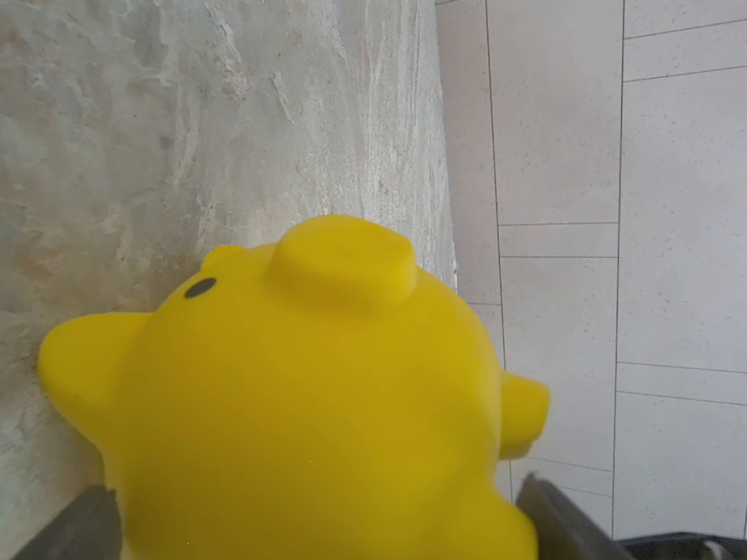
Calculate the tool-frame translation, excluding approach, that aligns the gripper with the yellow pig at pixel (302, 413). (in cm) Round it. Just the number. Positive means right and down.
=> [0, -2]
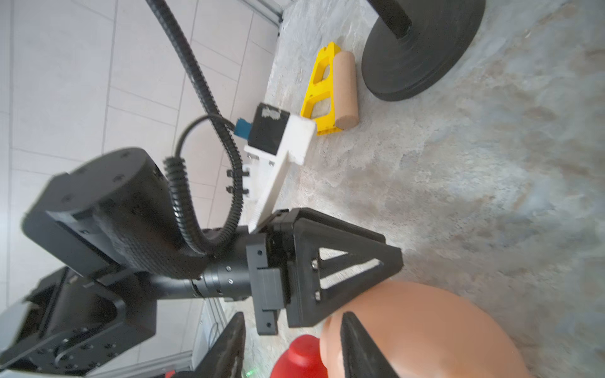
Calculate the tool-frame translation, excluding approach, that aligns the gripper with the wooden cylinder at pixel (343, 66). (in cm) Round it. Just the number. Positive means right and down.
=> [6, -11]
